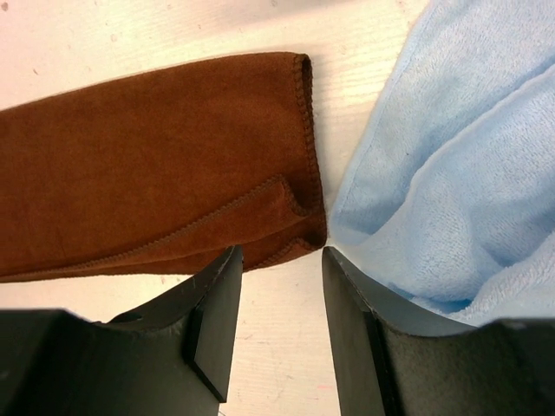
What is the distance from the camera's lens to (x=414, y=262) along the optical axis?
0.174 m

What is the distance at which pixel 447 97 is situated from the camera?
18.2 centimetres

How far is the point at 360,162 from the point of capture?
0.677 ft

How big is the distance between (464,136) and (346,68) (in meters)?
0.075

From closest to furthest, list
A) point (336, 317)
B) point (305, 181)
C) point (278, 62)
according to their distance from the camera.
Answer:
point (336, 317)
point (278, 62)
point (305, 181)

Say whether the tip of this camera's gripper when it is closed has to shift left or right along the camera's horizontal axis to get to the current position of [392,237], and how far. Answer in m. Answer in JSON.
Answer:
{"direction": "right", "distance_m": 0.056}

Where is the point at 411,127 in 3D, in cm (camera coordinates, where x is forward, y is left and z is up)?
(18.9, -7.1, 4.8)

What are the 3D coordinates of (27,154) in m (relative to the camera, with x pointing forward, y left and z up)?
(0.273, 0.208, 0.048)

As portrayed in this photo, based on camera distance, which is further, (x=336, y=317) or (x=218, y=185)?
(x=218, y=185)

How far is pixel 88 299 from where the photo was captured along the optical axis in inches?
12.17

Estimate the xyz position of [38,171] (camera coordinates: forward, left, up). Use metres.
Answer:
(0.274, 0.200, 0.034)

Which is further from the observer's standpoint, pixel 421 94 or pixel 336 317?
pixel 421 94

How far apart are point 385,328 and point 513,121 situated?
164 millimetres

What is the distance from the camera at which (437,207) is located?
0.584ft

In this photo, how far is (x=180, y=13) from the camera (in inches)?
8.40

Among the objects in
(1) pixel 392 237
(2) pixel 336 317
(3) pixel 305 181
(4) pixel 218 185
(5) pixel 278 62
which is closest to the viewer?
(2) pixel 336 317

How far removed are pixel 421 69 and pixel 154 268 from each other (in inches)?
9.19

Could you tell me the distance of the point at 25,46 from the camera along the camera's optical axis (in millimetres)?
251

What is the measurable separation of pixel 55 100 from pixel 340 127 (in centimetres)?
21.1

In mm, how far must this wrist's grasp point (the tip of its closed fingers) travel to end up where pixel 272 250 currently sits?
82

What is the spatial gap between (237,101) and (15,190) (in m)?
0.217

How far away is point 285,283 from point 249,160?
9.2 cm

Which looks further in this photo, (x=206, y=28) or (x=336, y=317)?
(x=206, y=28)

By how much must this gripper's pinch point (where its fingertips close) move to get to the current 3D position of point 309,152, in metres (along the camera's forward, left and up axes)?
(0.059, -0.016, 0.055)

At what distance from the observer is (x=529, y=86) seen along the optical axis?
0.168 metres

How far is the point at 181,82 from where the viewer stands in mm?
221

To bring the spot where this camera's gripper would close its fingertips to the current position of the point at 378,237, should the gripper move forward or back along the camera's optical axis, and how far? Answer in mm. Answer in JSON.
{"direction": "forward", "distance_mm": 22}
